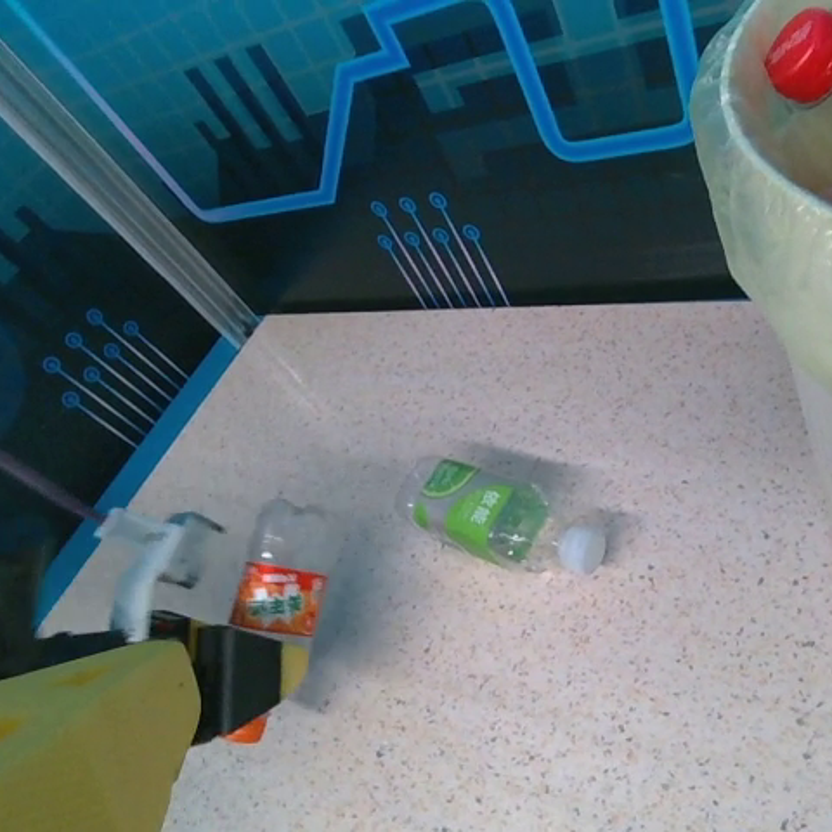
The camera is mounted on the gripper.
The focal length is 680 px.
Q1. To get my fingers lined up with the red-capped bottle near (815, 58), which way and how far do I move sideways (centimetres)? Return JSON. Positive means right.
A1. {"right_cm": 10.6}

Q2. From the hand camera, give the red-capped bottle near (815, 58)'s vertical offset from the gripper centerline. In centimetres, please. Return JSON. Count up as positive.
A2. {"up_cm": 8.3}

Q3. How far ahead along the tool axis is the red-capped bottle near (815, 58) from the TCP (centimetres)? Return JSON.
A3. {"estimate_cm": 21.2}

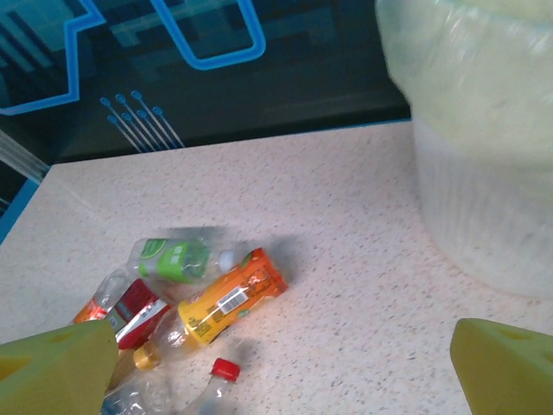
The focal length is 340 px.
Q4. To get my fingers lined up with the orange bottle near (229, 298), which way and how far do I move sideways (centimetres)? Return JSON. Count right as positive.
A4. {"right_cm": -5.8}

Q5. From the hand camera, give the bin near (484, 164)'s vertical offset from the gripper centerline. In centimetres, please. Return JSON. Positive means up.
A5. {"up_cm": 0.4}

Q6. How far ahead along the tool axis is the bin near (484, 164) from the TCP (centimetres)? Return JSON.
A6. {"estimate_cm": 13.6}

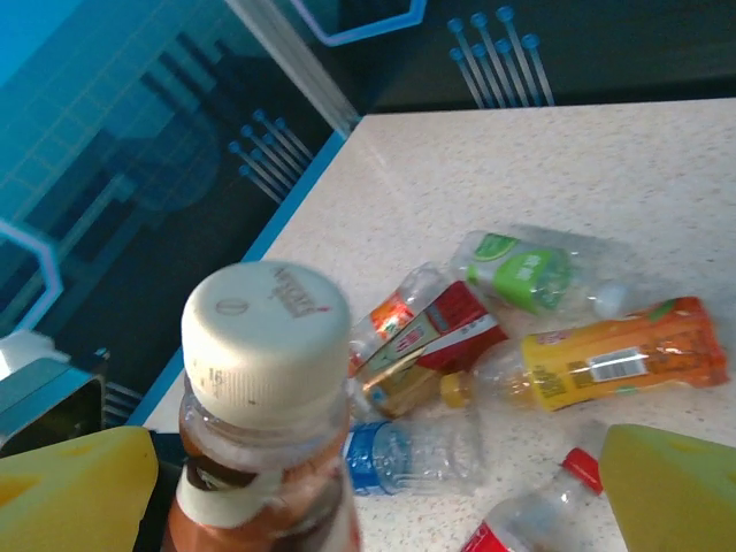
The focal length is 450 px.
Q7. To get my fingers lined up with the white cap near (267, 334), which way and how far do I move sideways (centimetres)? Return JSON. Count right as positive.
A7. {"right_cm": -2.0}

Q8. From the hand camera, give the white cap near (267, 334)'s vertical offset from the gripper centerline. In centimetres, please. Return JSON. Use signs: + is up.
A8. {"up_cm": 2.7}

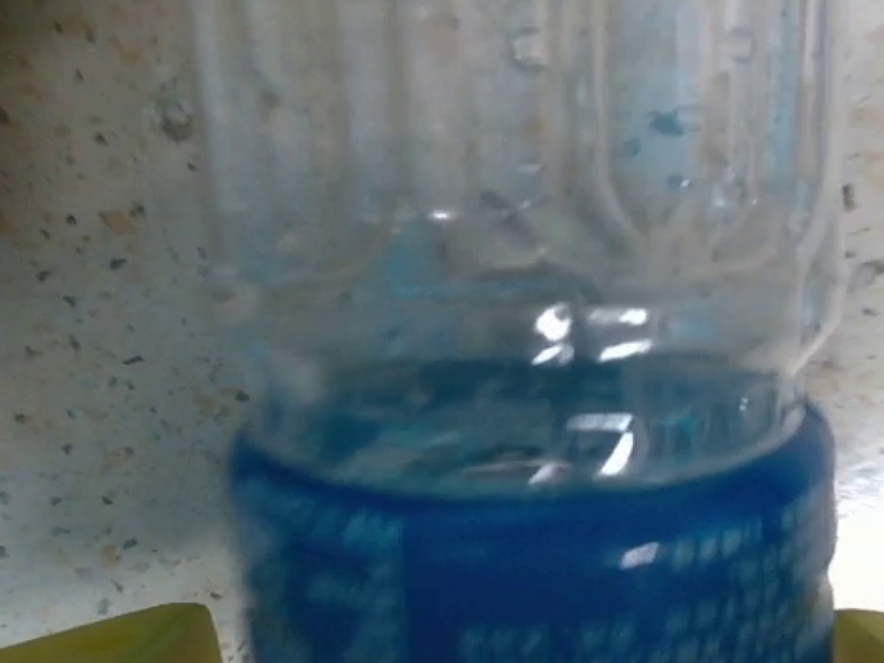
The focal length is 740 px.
Q9. To get my fingers lined up with the blue label near (535, 641), which way and how far do I move sideways (centimetres)? Return JSON. Count right as positive.
A9. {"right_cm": 0.2}

Q10. From the hand camera, give the blue label near (535, 641)'s vertical offset from the gripper centerline. In centimetres, please. Return JSON. Count up as positive.
A10. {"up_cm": 1.7}

